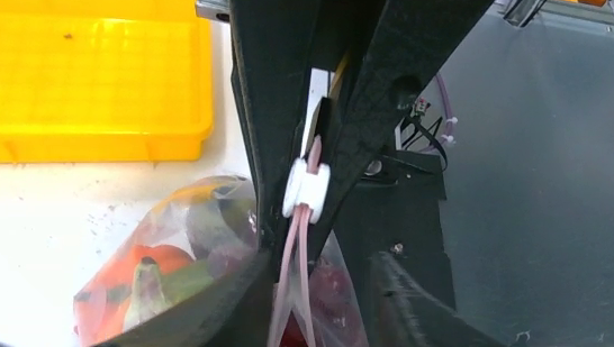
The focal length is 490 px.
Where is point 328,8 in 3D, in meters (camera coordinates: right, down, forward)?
(0.006, -0.042, 0.128)

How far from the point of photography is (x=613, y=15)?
838 millimetres

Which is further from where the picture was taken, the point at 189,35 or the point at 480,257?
the point at 189,35

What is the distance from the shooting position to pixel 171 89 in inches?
22.81

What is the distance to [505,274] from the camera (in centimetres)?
49.7

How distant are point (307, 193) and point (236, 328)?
0.05 m

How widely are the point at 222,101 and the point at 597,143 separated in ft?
1.64

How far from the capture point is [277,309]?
14.3 cm

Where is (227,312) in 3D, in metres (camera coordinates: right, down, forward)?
(-0.015, 0.027, 0.092)

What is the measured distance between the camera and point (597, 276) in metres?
0.51

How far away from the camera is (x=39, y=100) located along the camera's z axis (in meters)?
0.54

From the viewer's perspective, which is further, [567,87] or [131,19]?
[567,87]

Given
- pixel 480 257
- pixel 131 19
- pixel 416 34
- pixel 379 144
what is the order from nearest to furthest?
1. pixel 416 34
2. pixel 379 144
3. pixel 480 257
4. pixel 131 19

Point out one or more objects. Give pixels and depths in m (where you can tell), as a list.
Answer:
- white slider clip (305,190): 0.132 m
- yellow tray (33,52): 0.583 m
- zip-top bag (201,227)
- pinkish zipper (304,280)

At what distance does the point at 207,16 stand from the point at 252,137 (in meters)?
0.06

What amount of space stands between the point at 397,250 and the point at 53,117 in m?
0.39

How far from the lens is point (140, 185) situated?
50.1cm

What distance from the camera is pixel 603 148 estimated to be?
634mm
